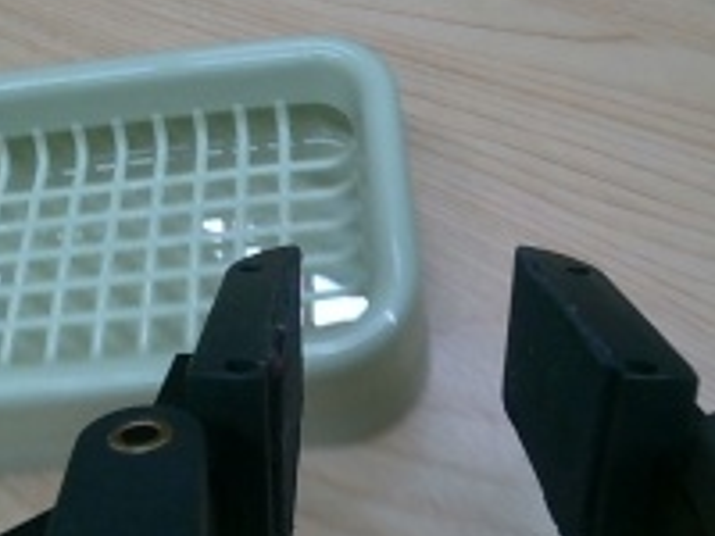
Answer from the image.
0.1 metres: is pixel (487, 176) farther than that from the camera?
Yes
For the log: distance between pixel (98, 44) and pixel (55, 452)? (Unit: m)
It comes to 0.132 metres.
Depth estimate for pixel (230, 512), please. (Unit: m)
0.073 metres or so.
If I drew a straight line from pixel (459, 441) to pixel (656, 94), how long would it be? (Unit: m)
I get 0.108 metres.
